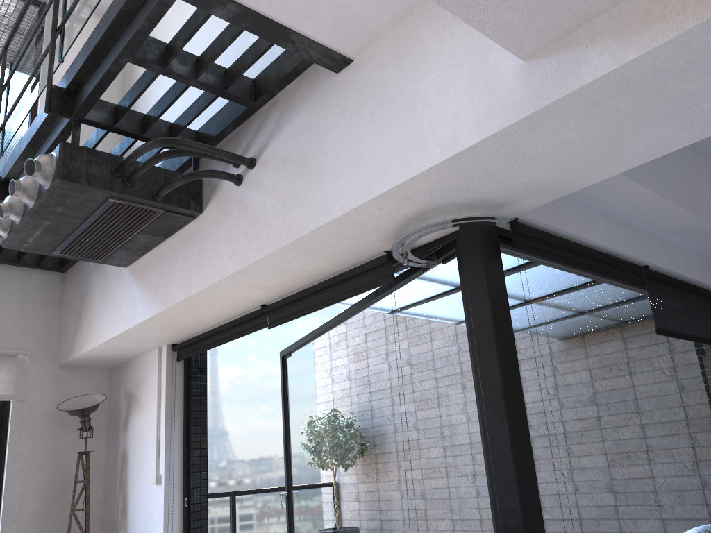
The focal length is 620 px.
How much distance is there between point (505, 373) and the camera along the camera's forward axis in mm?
2325

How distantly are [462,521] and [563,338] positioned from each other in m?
0.92

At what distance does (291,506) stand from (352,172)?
2841 mm

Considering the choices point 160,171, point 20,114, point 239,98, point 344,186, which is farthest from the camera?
point 20,114

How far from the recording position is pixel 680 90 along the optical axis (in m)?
1.71

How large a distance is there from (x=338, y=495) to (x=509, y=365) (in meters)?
1.71

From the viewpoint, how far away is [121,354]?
4.41 metres

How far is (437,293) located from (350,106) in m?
0.91

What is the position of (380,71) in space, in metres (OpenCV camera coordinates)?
(0.09, -0.76, 2.30)

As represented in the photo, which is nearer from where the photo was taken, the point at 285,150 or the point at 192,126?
the point at 285,150

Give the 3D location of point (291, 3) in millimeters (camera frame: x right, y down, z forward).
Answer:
(-219, -940, 2125)

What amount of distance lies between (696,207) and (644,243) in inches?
12.2

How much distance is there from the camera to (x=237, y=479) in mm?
39949

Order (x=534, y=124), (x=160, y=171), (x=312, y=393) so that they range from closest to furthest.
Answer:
(x=534, y=124), (x=160, y=171), (x=312, y=393)

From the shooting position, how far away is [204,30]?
260 centimetres

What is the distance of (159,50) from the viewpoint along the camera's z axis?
261cm

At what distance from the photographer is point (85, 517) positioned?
432cm

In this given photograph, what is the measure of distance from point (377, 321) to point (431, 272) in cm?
58

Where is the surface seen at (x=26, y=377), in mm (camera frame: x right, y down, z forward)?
(-2399, 737, 4482)

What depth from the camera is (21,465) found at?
170 inches

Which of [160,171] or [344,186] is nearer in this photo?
[344,186]

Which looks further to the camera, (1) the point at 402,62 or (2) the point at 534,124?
(1) the point at 402,62

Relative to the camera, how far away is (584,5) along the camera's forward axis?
161 centimetres
